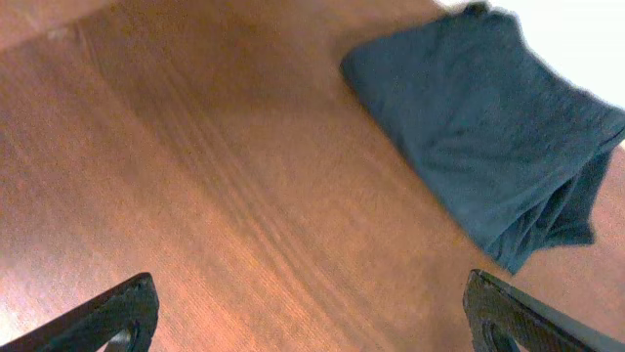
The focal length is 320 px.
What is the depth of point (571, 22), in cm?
36.9
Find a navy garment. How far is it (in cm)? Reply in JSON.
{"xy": [506, 137], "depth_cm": 32.0}
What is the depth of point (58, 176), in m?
0.282
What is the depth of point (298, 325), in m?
0.264
